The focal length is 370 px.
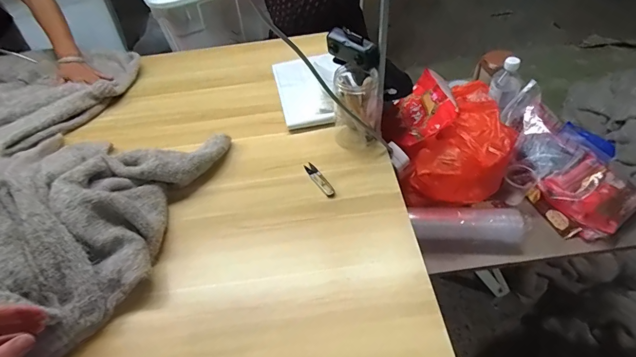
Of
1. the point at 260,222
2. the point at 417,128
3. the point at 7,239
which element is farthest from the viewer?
the point at 417,128

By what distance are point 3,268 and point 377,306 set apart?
49.7 centimetres

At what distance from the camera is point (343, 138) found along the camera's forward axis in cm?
78.6

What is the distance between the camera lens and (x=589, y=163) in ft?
2.665

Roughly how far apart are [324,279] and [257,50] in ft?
2.491

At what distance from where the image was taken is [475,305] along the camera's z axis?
1224 mm

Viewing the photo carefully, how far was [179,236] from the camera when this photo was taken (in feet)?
2.117

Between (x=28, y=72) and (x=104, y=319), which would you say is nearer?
(x=104, y=319)

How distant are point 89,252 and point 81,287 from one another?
0.051 m

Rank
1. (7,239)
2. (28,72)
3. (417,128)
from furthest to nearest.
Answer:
(28,72)
(417,128)
(7,239)

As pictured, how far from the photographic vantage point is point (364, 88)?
0.684 meters

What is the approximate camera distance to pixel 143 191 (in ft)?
2.171

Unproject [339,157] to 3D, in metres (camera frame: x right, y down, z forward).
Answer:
(0.043, -0.043, 0.758)

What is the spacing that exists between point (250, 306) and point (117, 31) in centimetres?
179.8

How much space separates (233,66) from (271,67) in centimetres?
12.7

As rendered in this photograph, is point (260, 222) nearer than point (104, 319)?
No

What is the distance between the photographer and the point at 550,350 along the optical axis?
104.6 cm

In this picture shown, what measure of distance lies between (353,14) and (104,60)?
2.500 ft

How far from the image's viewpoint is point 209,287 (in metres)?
0.578

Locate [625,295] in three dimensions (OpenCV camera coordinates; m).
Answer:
(0.854, 0.327, 1.036)

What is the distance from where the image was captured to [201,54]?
109.8 centimetres

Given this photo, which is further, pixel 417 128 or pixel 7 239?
pixel 417 128

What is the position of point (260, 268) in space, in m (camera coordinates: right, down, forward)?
(-0.092, 0.144, 0.596)
